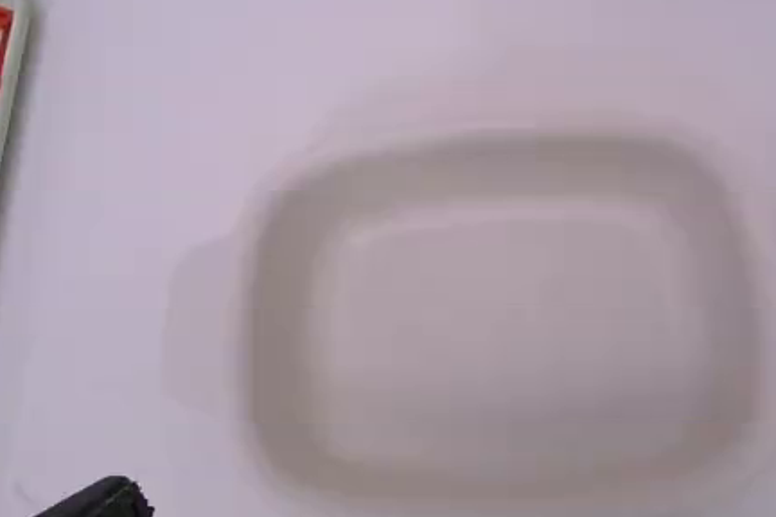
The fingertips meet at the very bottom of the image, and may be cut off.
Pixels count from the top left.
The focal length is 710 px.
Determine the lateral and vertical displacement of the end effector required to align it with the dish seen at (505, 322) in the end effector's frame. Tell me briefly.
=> Move 0.3 in to the right and 2.9 in down.
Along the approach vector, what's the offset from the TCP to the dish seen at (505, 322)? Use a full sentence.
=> The remaining forward travel before the fingers are even with the dish seen at (505, 322) is 6.7 in.
